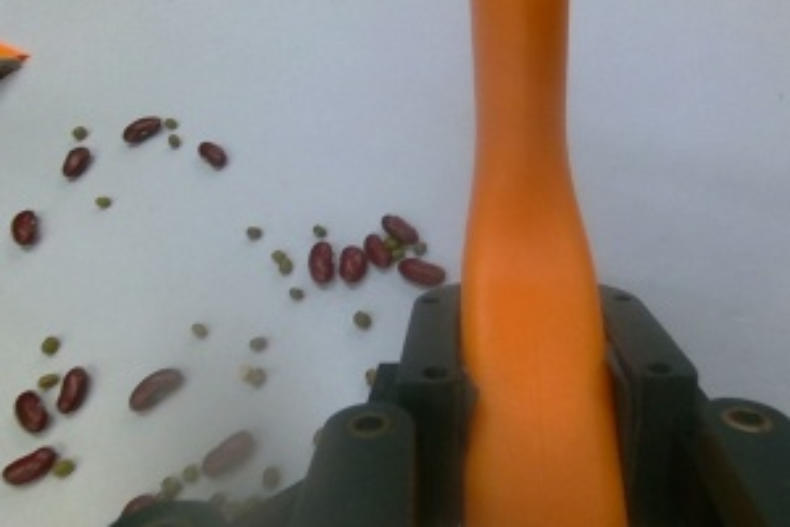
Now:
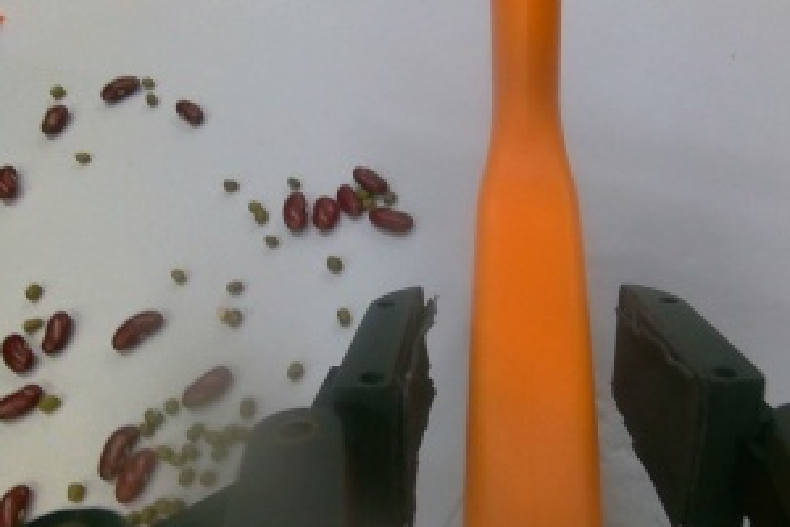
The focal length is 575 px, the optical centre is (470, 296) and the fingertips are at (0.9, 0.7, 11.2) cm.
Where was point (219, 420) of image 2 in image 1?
[242, 490]
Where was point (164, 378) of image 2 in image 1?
[184, 442]
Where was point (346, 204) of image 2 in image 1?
[374, 254]
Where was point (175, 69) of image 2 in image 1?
[198, 109]
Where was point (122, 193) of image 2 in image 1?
[142, 240]
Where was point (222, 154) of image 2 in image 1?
[245, 199]
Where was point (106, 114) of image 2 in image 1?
[128, 156]
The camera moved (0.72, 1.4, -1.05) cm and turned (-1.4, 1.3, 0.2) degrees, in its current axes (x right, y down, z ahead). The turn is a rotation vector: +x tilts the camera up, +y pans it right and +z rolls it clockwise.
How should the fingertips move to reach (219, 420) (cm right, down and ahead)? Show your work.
Match in image 1: (242, 490)
Lens distortion: small
With the camera's turn undone = (242, 490) rotated by (1.4, -1.3, -0.2) degrees = (229, 477)
Shift in y = 477 − 420 = 57 px
Pixels from centre = 477 − 296 = 181 px
Depth = (focal length × move down − pixels from centre × move ahead) ÷ shift = (575 × 1.4 − 181 × (-1.05)) ÷ 57 = (805 − (-190.05)) ÷ 57 = 995.05 ÷ 57 = 17.5 cm
Right of the camera = (x − centre x) × depth ÷ focal length = (219 − 470) × 17.5 ÷ 575 = -7.6 cm
Down from the camera = (y − centre y) × depth ÷ focal length = (420 − 296) × 17.5 ÷ 575 = 3.8 cm
Offset = (right, down, depth) − fingertips = (-7.6, 3.8, 17.5) − (0.9, 0.7, 11.2) = (-8.5, 3.1, 6.3) cm
Between the fingers? no
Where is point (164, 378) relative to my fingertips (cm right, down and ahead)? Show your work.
Match in image 1: (184, 442)
Lens distortion: small
With the camera's turn undone = (184, 442) rotated by (1.4, -1.3, -0.2) degrees = (170, 430)
Shift in y = 430 − 378 = 52 px
Pixels from centre = 430 − 296 = 134 px
Depth = (focal length × move down − pixels from centre × move ahead) ÷ shift = (575 × 1.4 − 134 × (-1.05)) ÷ 52 = (805 − (-140.7)) ÷ 52 = 945.7 ÷ 52 = 18.2 cm
Right of the camera = (x − centre x) × depth ÷ focal length = (164 − 470) × 18.2 ÷ 575 = -9.7 cm
Down from the camera = (y − centre y) × depth ÷ focal length = (378 − 296) × 18.2 ÷ 575 = 2.6 cm
Offset = (right, down, depth) − fingertips = (-9.7, 2.6, 18.2) − (0.9, 0.7, 11.2) = (-10.6, 1.9, 7.0) cm
Between the fingers? no
